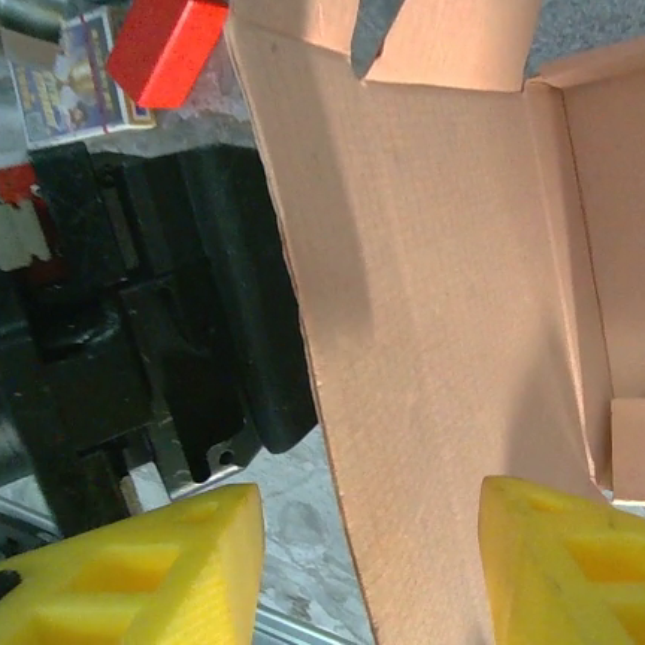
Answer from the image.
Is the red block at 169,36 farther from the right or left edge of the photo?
right
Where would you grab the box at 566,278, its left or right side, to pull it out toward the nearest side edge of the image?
right
